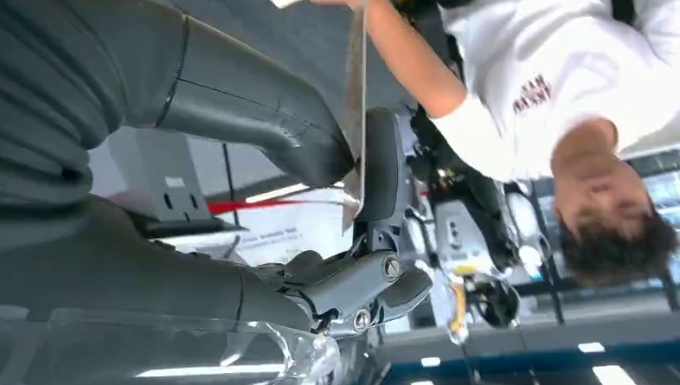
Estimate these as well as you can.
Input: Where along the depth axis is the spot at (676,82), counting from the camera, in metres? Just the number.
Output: 0.73
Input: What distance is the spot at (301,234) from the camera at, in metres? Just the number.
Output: 5.22
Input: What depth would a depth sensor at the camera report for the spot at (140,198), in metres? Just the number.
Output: 1.05
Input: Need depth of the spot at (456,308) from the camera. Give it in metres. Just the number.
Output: 1.74
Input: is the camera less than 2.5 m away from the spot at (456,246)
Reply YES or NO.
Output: YES
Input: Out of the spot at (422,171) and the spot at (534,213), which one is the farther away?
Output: spot at (422,171)
